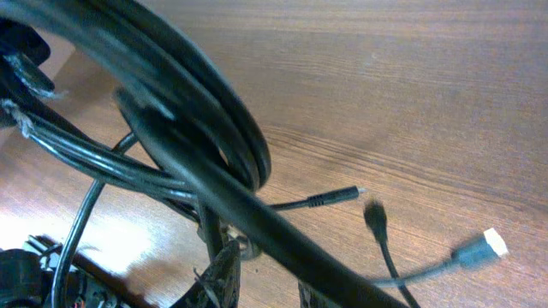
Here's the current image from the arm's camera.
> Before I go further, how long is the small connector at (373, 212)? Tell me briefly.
around 58 millimeters
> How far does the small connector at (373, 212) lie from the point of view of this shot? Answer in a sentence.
The camera is 394 millimeters from the small connector at (373, 212).
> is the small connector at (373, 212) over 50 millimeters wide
no
